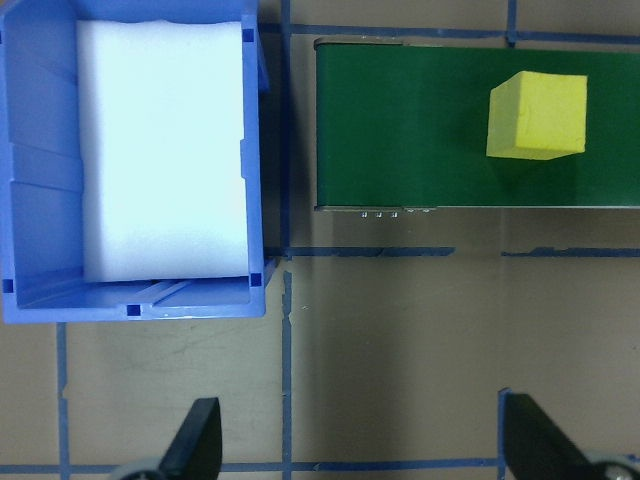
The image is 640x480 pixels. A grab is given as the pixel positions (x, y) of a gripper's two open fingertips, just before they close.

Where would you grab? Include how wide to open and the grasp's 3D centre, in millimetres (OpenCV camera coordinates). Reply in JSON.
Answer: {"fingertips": [[519, 170], [547, 71]], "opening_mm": 89, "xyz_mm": [182, -104, 403]}

